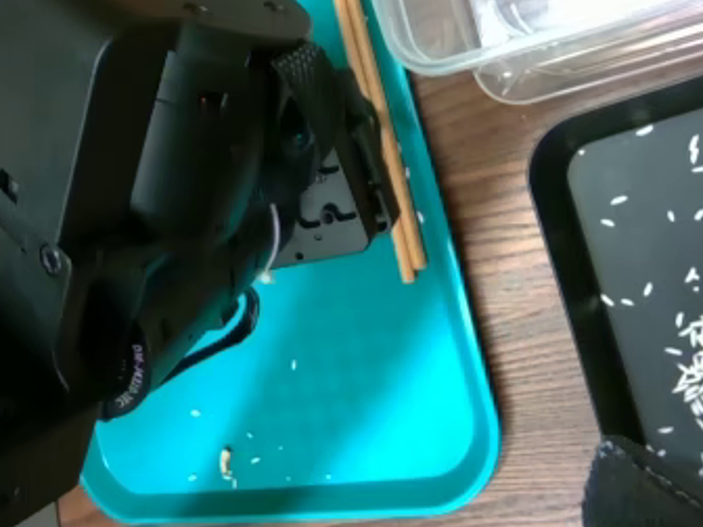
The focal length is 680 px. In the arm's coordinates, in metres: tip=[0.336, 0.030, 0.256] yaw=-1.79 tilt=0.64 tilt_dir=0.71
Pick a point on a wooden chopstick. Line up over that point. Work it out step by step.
Wooden chopstick: at (411, 249)
Spot straight below the gripper: (547, 268)
Error right in the image: about -0.064 m
Error up in the image: about 0.006 m
Image right, in the arm's axes = (cos(yaw), sin(yaw)) = (cos(-1.79), sin(-1.79)) = (-0.217, -0.976)
Image up, in the arm's axes = (-sin(yaw), cos(yaw)) = (0.976, -0.217)
Move = error right * image right + error up * image up = -0.064 * (-0.217, -0.976) + 0.006 * (0.976, -0.217) = (0.020, 0.061) m
Goal = tip + move = (0.336, 0.030) + (0.020, 0.061) = (0.356, 0.091) m
Distance to move = sqrt(0.020^2 + 0.061^2) = 0.064 m
Lined up before moving (within 0.02 m)? 0.064 >= 0.02, so no
